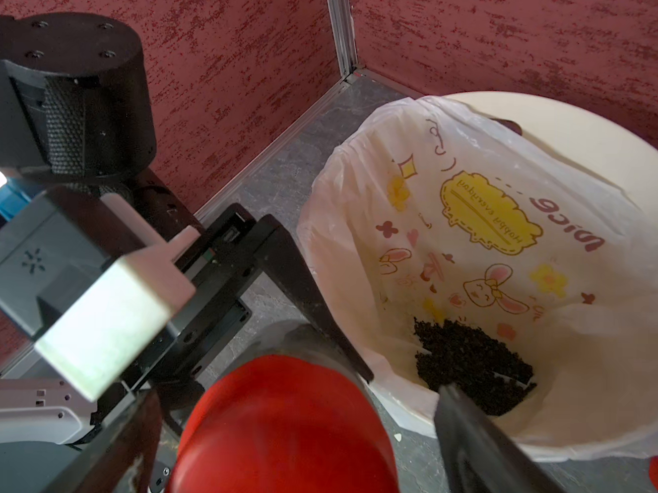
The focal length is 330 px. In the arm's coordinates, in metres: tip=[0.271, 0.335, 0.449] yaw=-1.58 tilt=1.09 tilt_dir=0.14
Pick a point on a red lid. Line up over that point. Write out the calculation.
Red lid: pixel (285, 450)
Where the gripper would land: (296, 413)
Gap right in the image: about -0.001 m
Gap up in the image: about -0.009 m
Image right, in the arm's axes = (cos(yaw), sin(yaw)) = (cos(-1.58), sin(-1.58)) = (-0.009, -1.000)
Image up, in the arm's axes = (-sin(yaw), cos(yaw)) = (1.000, -0.009)
Move = gap right * image right + gap up * image up = -0.001 * (-0.009, -1.000) + (-0.009) * (1.000, -0.009) = (-0.009, 0.001) m
Goal = tip + move = (0.271, 0.335) + (-0.009, 0.001) = (0.262, 0.336) m
Distance to move = sqrt((-0.009)^2 + 0.001^2) = 0.009 m
Lined up before the move (within 0.02 m)? 0.009 < 0.02, so yes
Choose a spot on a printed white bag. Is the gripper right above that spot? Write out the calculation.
Printed white bag: pixel (450, 223)
Where the gripper would land: (296, 413)
Gap right in the image: about 0.105 m
Gap up in the image: about 0.192 m
Image right, in the arm's axes = (cos(yaw), sin(yaw)) = (cos(-1.58), sin(-1.58)) = (-0.009, -1.000)
Image up, in the arm's axes = (-sin(yaw), cos(yaw)) = (1.000, -0.009)
Move = gap right * image right + gap up * image up = 0.105 * (-0.009, -1.000) + 0.192 * (1.000, -0.009) = (0.191, -0.107) m
Goal = tip + move = (0.271, 0.335) + (0.191, -0.107) = (0.462, 0.228) m
Distance to move = sqrt(0.191^2 + (-0.107)^2) = 0.219 m
Lined up (within 0.02 m)? 0.219 >= 0.02, so no
